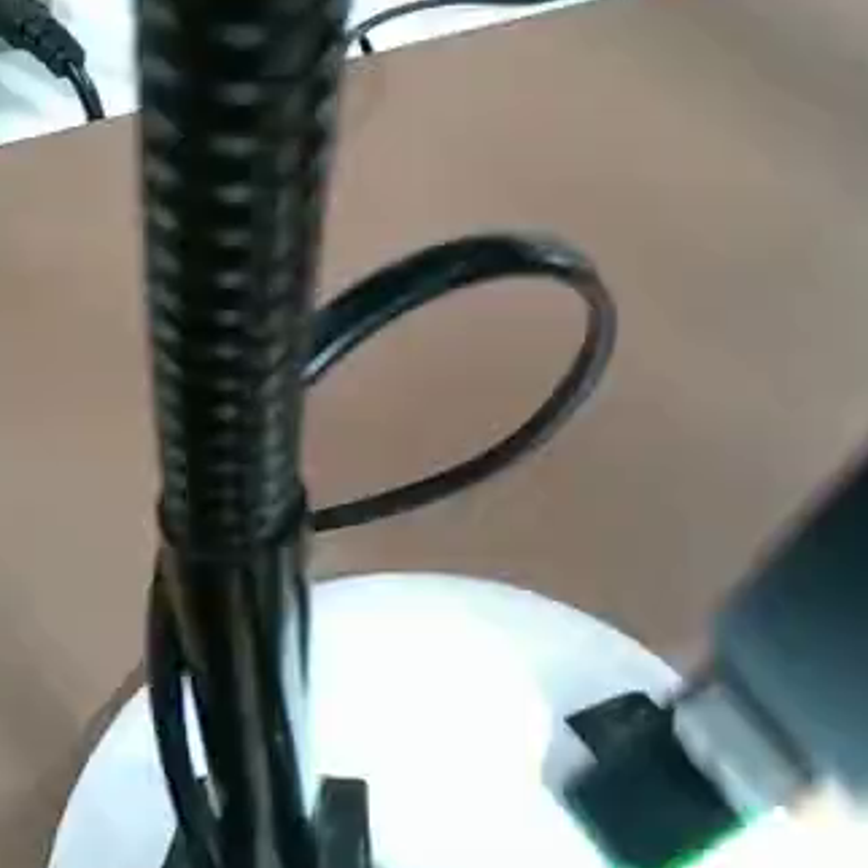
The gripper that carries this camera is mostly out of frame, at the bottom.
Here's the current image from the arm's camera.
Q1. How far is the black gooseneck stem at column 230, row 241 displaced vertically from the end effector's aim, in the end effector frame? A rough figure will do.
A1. up by 0.08 m

